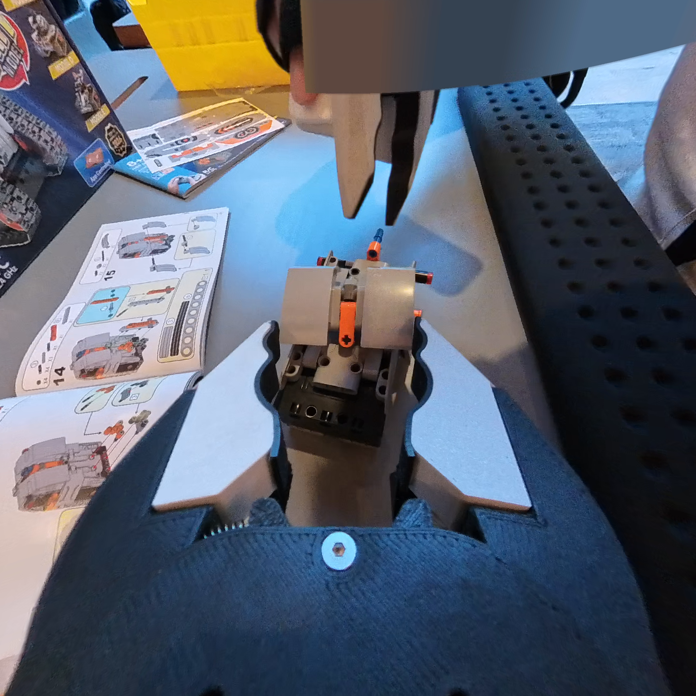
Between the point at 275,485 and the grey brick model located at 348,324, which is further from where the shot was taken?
The grey brick model located at 348,324
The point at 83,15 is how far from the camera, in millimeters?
2518 millimeters
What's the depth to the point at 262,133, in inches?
14.3 inches
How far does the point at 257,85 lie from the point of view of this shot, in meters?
0.444 meters
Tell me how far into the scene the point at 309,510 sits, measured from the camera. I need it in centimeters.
15.1 centimeters
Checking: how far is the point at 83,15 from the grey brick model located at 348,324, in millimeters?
4359 millimeters
